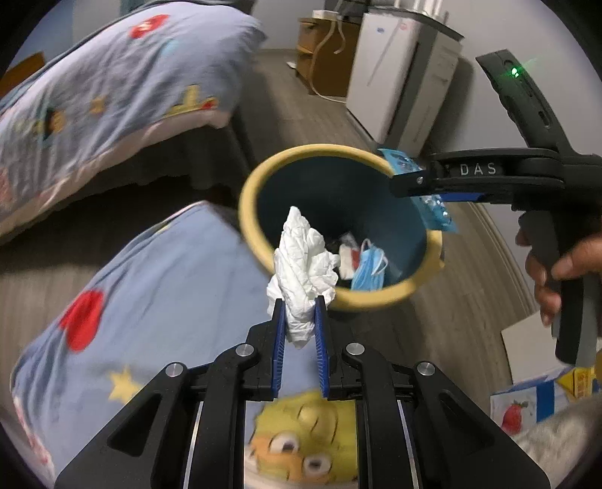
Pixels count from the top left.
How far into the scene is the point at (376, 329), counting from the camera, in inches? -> 18.0 in
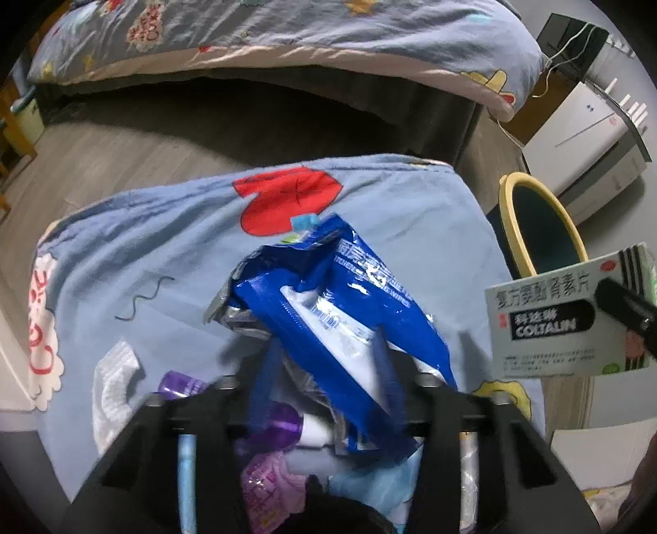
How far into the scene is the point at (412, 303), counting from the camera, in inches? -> 5.1 in
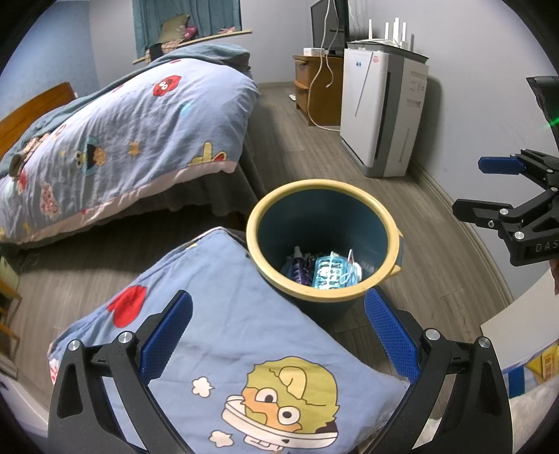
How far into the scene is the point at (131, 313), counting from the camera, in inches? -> 10.9 in
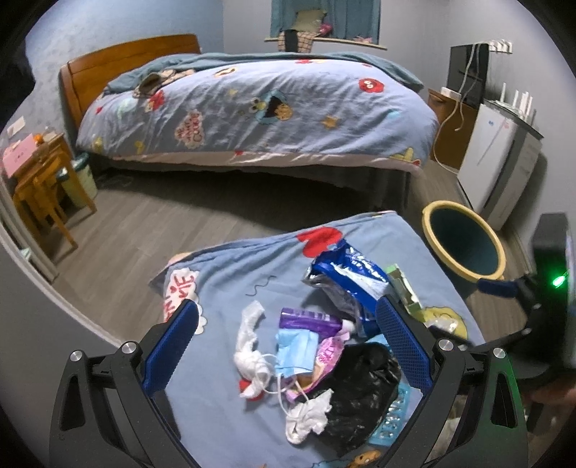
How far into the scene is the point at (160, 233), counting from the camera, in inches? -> 30.3 in
